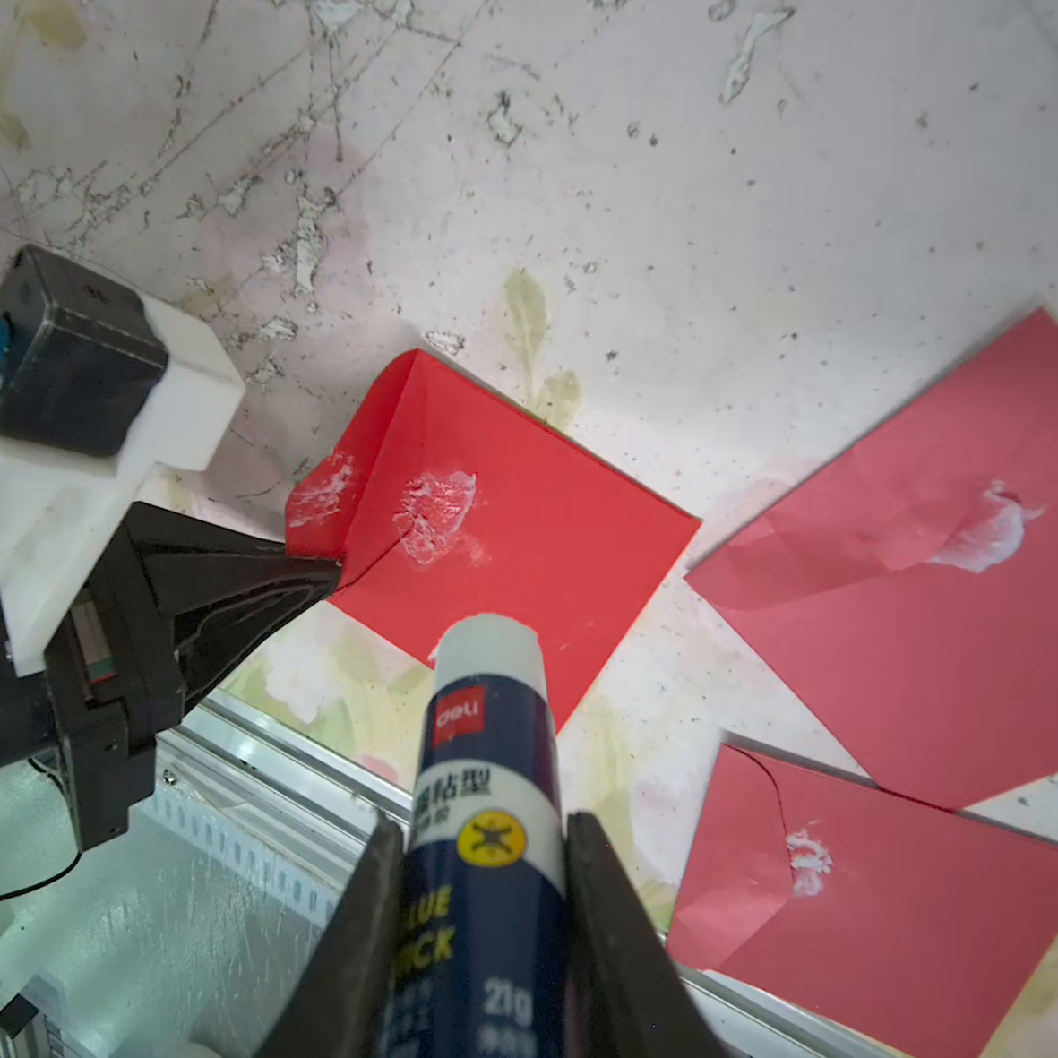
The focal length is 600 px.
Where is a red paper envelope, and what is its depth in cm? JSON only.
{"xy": [469, 514], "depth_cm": 22.4}
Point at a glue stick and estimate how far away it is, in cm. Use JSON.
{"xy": [481, 951], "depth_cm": 6.9}
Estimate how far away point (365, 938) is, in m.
0.067
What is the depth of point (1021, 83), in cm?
13.5
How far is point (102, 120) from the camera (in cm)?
23.4
